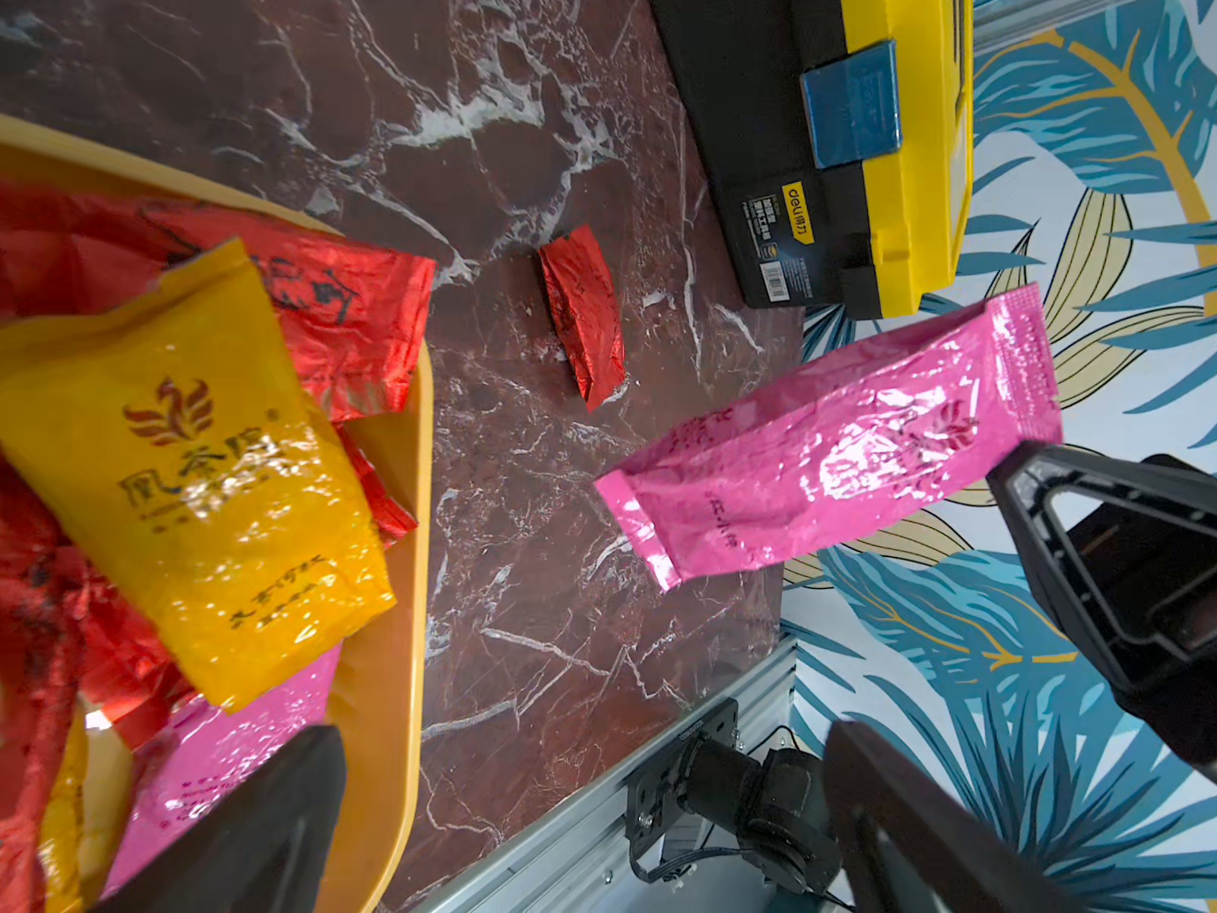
Out of the pink sachet near <831, 468> and the box near <399, 553>, the one further from the camera is the box.
The physical width of the pink sachet near <831, 468> comes out to 5.5 cm.
Seen from the camera, the red sachet near <579, 315> lies at a depth of 31.5 cm.
